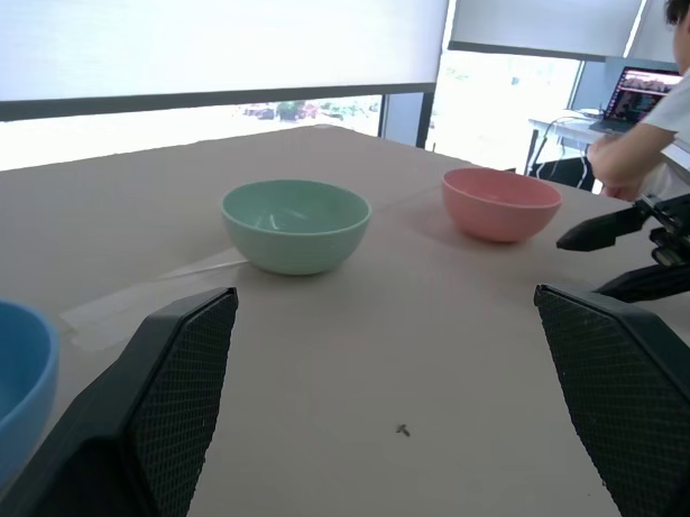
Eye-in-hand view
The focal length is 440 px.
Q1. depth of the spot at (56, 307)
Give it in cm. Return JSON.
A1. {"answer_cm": 33.9}

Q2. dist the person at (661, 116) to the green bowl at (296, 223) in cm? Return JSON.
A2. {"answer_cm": 67.7}

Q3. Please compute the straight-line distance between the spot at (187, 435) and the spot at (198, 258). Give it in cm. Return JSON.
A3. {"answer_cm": 36.7}

